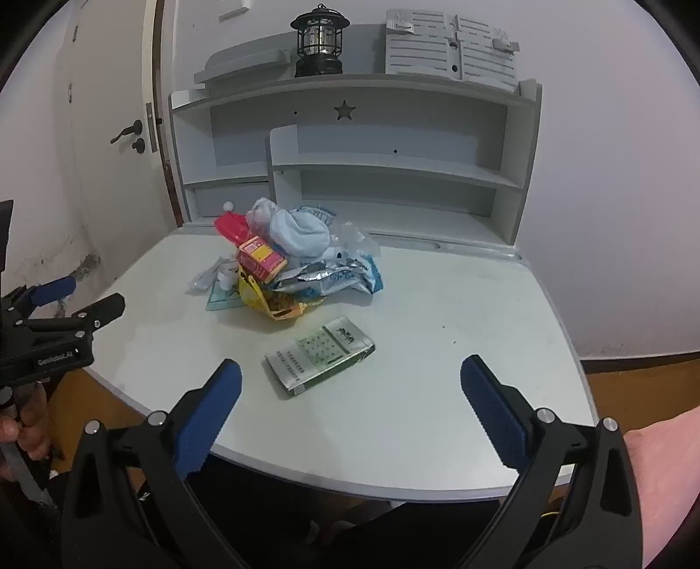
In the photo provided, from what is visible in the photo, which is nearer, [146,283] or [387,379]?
[387,379]

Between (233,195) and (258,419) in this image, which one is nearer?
(258,419)

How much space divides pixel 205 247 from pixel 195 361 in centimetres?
28.1

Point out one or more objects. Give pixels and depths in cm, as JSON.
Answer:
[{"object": "small red-yellow carton", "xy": [260, 258], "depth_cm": 27.8}, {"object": "green-and-silver box", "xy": [319, 357], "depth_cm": 25.7}]

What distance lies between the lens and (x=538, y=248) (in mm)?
625

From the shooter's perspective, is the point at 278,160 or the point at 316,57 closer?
the point at 316,57

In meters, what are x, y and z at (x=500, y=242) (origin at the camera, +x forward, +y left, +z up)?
(0.476, -0.297, 0.089)

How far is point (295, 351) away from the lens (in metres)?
0.263

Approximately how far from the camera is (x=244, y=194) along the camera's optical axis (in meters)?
0.523

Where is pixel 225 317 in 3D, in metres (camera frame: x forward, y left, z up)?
(0.317, 0.162, -0.039)

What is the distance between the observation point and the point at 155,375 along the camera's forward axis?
0.237 m

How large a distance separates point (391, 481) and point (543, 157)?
69.9 cm

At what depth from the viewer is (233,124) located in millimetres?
545

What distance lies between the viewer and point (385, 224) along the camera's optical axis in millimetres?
518

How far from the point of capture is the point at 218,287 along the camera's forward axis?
34.8 centimetres

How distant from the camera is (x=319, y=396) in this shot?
235 mm

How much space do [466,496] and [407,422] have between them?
0.088m

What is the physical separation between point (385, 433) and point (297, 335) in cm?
14.6
